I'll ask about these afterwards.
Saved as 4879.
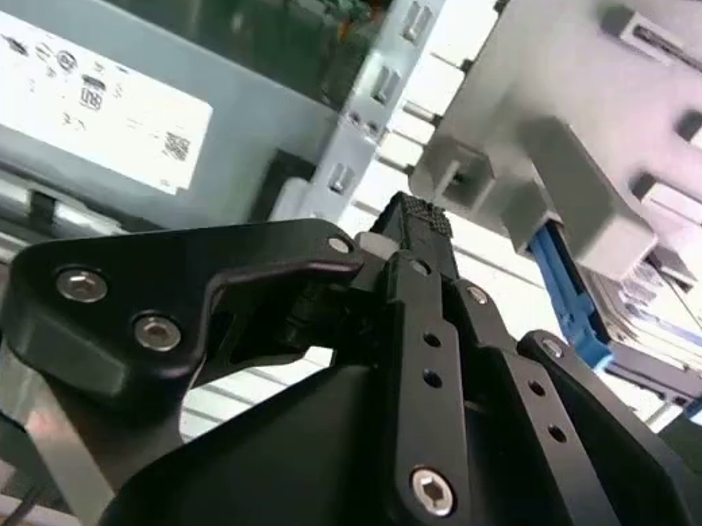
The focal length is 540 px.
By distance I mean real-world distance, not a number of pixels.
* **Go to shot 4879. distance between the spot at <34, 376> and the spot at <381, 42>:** 13.9 cm
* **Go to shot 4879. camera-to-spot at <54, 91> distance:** 20.2 cm
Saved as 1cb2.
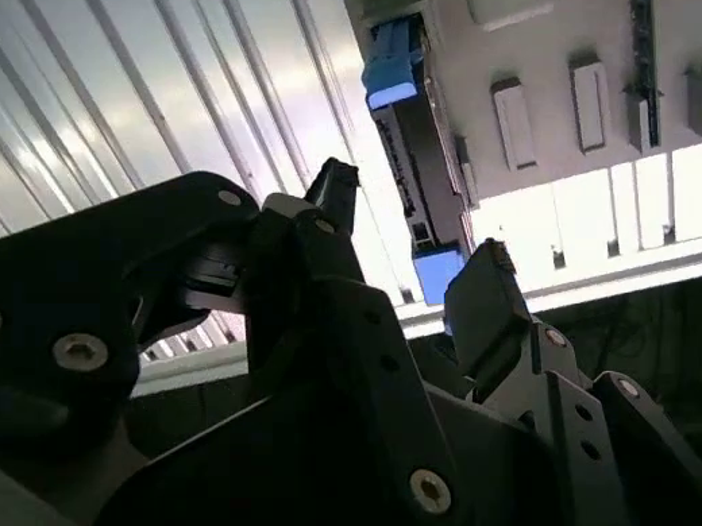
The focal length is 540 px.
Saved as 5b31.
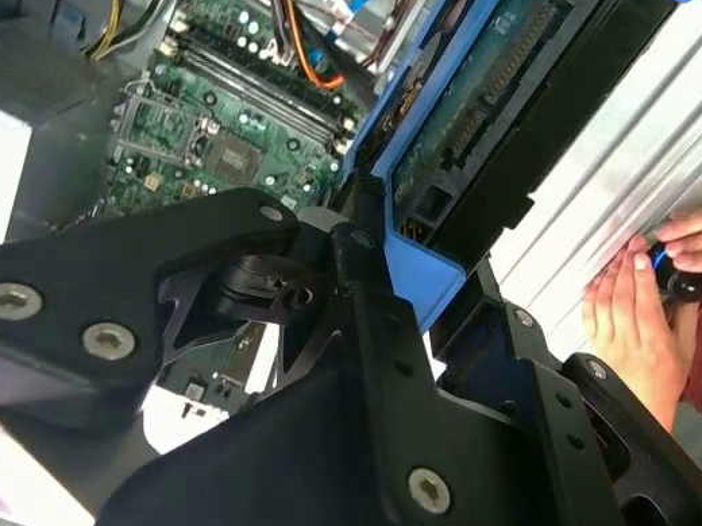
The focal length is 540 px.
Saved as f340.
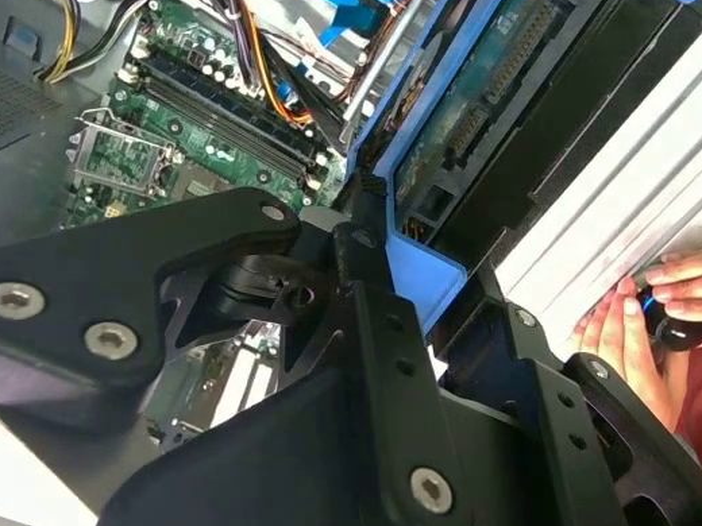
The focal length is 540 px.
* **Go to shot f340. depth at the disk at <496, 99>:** 11.6 cm
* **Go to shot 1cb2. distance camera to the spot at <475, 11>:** 18.0 cm
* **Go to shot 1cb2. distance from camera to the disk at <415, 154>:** 19.9 cm
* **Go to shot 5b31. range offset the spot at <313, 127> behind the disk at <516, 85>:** 32.2 cm
